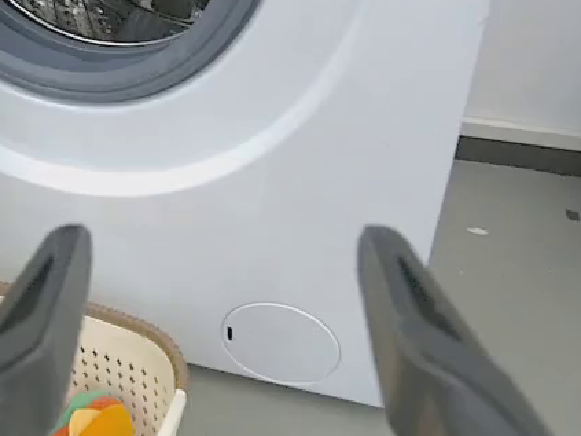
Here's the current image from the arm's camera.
Question: Need depth of the surface at (103,321) from the camera.
Answer: About 57.8 cm from the camera.

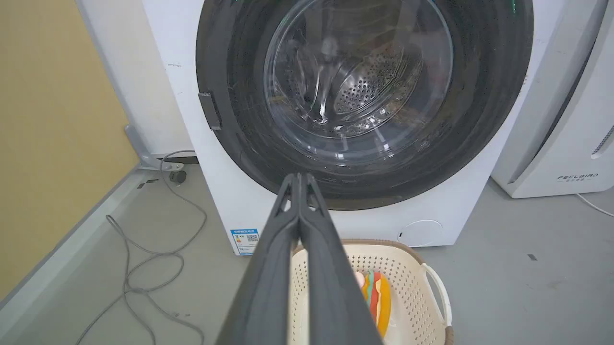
Question: Need depth of the surface at (543,197) from the camera.
Answer: About 77.6 cm from the camera.

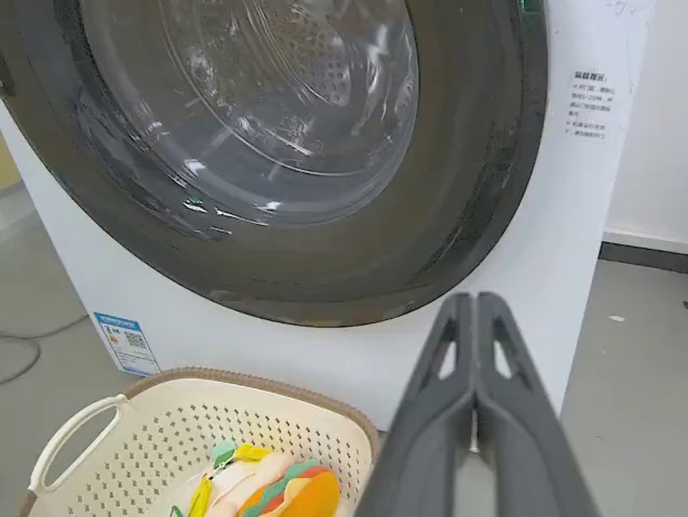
Question: Need depth of the surface at (206,123) from the camera.
Answer: About 56.4 cm from the camera.

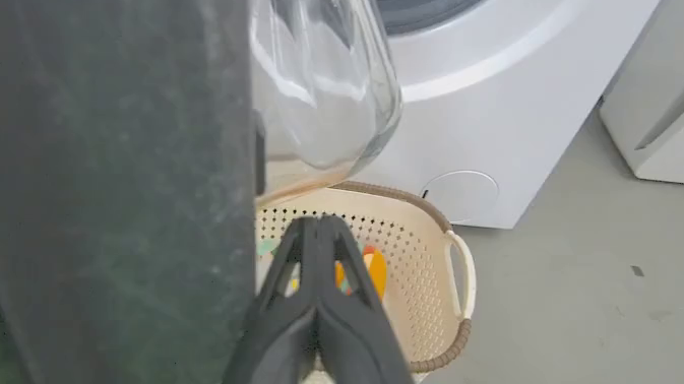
Question: Need depth of the surface at (406,325) from the camera.
Answer: About 60.0 cm from the camera.

